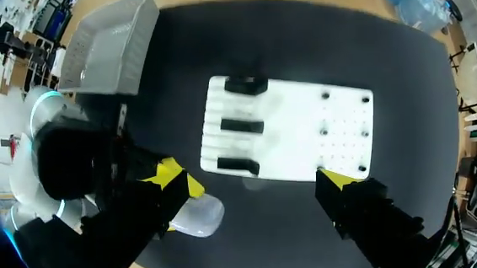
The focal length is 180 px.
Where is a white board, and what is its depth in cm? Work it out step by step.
Location: (286, 129)
Opposite edges: (283, 181), (292, 82)
Size in the image = √((292 − 283)² + (181 − 82)²) = 99 px
Real size ≈ 16.4 cm
Depth = focal length × real size / size in the image = 180 × 16.4 / 99 = 29.8 cm
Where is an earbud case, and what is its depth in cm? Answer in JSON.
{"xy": [198, 217], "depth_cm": 10.3}
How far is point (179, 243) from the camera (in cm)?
26.3
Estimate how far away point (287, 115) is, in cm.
28.4
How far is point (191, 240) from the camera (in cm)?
26.4
